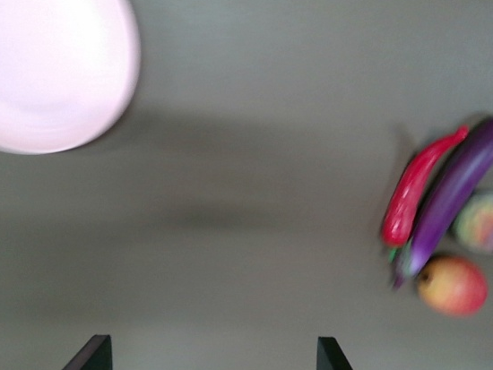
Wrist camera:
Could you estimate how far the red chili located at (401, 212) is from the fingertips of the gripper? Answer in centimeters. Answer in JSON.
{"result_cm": 33.8}
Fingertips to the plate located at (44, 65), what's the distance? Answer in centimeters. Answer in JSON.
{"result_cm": 31.4}
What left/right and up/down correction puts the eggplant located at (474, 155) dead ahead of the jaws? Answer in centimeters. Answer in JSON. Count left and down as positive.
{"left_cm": -27.9, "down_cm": -10.7}
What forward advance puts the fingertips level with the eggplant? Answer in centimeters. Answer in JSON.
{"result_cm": 23.7}
